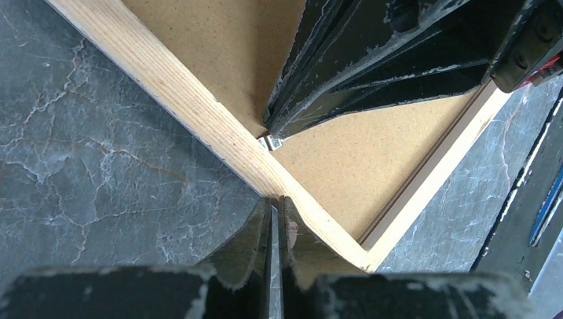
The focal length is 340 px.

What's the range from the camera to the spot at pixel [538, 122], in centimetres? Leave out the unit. 28.0
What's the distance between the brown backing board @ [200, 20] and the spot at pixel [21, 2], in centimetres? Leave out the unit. 5.6
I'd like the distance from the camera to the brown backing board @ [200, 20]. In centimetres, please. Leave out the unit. 12.4
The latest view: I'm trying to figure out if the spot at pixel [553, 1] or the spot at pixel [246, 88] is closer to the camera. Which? spot at pixel [553, 1]
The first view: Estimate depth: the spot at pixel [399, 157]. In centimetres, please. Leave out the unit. 19.4
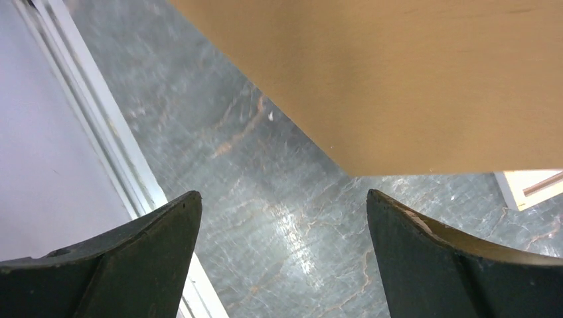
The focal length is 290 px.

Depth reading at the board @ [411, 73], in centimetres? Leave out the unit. 16.0
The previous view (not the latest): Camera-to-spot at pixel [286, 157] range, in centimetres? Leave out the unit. 15.7
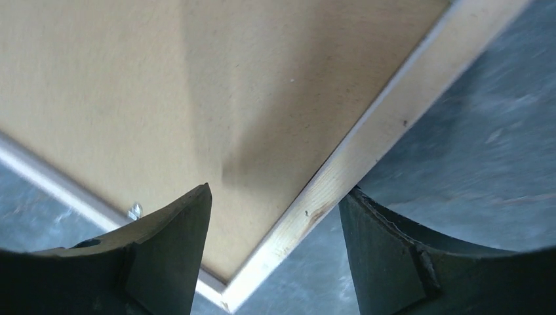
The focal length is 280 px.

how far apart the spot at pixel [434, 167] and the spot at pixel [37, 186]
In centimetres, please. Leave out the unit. 30.7
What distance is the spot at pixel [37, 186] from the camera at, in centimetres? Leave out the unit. 24.7
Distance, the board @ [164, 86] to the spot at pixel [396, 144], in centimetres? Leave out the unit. 12.5
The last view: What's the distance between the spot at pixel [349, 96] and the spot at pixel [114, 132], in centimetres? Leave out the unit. 14.8
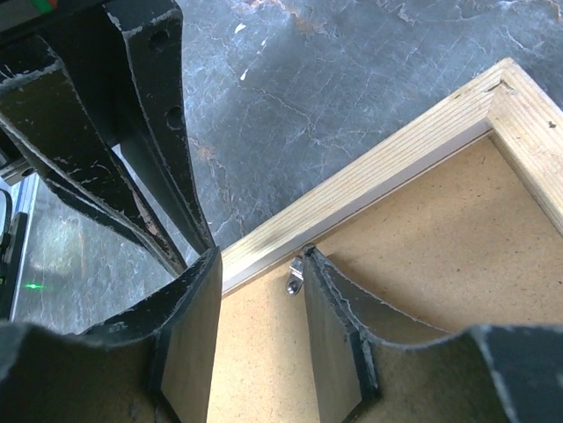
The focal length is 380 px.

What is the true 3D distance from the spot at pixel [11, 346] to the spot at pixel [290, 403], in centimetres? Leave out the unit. 12.9
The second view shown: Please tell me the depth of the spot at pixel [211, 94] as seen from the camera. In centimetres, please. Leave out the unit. 39.4
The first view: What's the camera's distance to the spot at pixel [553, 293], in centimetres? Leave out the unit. 38.7
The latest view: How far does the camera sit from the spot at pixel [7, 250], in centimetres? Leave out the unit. 47.4
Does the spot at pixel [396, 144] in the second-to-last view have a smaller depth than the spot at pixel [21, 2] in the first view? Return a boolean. False
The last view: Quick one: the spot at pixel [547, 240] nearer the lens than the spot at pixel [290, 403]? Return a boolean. True
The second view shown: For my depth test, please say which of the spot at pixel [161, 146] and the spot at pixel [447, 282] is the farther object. spot at pixel [161, 146]
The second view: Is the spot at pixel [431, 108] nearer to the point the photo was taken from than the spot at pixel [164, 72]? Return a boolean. True
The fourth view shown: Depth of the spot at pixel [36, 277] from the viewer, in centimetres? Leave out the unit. 40.3
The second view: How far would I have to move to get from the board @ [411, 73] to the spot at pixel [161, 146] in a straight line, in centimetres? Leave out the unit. 34.0
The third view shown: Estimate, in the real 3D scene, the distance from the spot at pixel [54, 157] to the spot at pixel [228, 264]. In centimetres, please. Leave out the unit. 15.3
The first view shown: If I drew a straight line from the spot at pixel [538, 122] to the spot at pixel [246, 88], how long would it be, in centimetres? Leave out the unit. 26.7
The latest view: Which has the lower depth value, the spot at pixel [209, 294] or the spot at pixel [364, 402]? spot at pixel [364, 402]
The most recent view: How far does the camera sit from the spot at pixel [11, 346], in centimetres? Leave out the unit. 3.2
